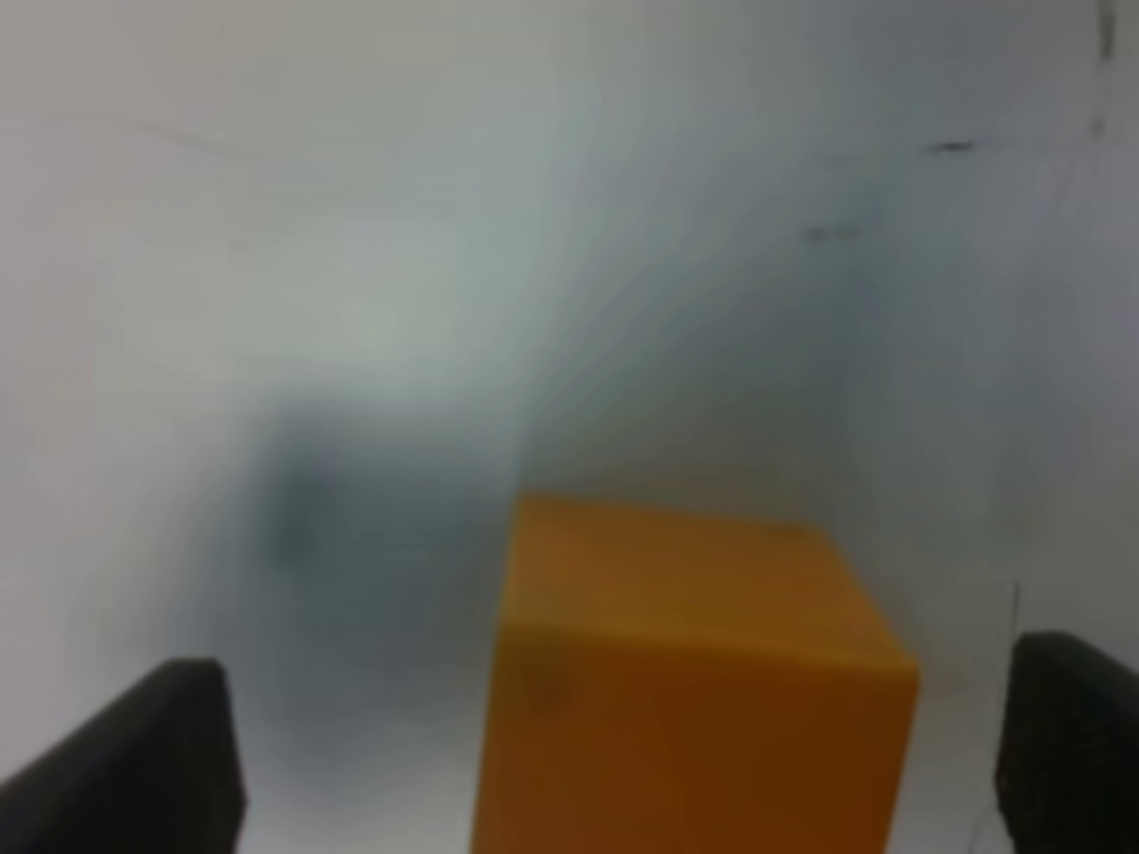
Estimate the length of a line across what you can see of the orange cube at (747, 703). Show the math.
Actual span ~ 3.7 cm
Endpoints: (494, 672), (912, 724)
Span in the image = sqrt((912 - 494)**2 + (724 - 672)**2) = 421 px
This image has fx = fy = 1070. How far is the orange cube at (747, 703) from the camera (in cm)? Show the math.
Depth = focal length * actual span / span in the image = 1070 * 3.7 / 421 = 9.4 cm
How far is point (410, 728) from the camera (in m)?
0.131
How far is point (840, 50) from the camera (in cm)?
11.8
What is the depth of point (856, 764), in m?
0.095
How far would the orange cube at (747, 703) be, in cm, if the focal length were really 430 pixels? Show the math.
Depth = focal length * actual span / span in the image = 430 * 3.7 / 421 = 3.8 cm
